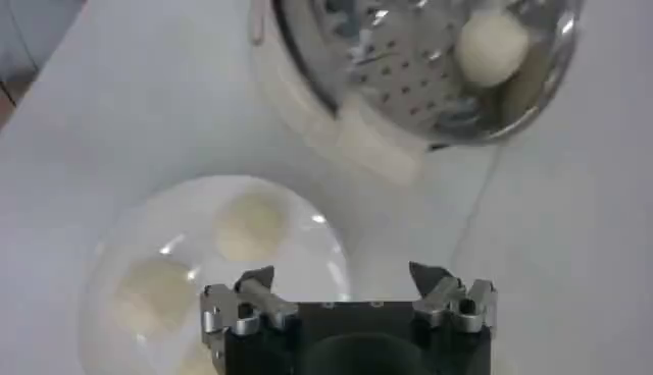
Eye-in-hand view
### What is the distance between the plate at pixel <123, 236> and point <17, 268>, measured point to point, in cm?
10.0 cm

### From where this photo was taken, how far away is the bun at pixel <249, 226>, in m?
0.409 m

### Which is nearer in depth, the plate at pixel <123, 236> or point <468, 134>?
Point <468, 134>

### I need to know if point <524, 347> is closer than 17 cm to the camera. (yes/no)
No

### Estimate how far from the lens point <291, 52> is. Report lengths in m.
0.275 m

